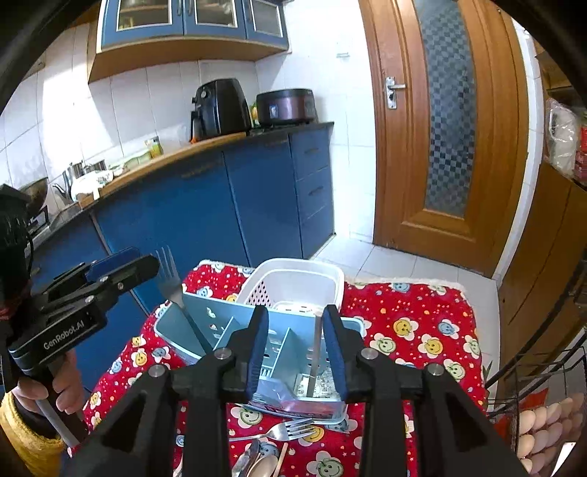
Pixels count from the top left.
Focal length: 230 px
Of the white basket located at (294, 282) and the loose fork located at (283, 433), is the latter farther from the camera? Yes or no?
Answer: No.
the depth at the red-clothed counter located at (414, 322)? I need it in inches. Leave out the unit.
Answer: 11.6
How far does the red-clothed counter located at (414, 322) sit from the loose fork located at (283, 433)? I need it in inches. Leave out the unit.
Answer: 9.5
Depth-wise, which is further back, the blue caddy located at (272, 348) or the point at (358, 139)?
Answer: point at (358, 139)
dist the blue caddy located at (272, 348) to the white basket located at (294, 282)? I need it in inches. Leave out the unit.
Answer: 5.3
